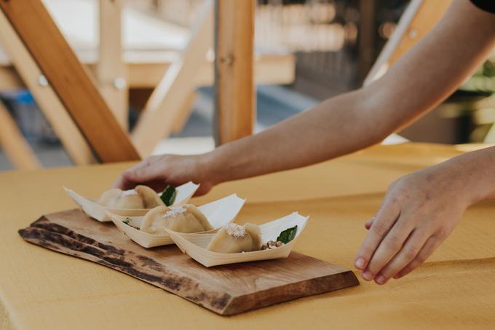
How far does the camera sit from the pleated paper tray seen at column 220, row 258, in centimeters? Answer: 126.7
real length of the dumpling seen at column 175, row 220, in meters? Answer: 0.078
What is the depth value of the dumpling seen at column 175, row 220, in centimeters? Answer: 134.9
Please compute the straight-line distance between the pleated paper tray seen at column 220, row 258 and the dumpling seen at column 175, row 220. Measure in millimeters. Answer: 106
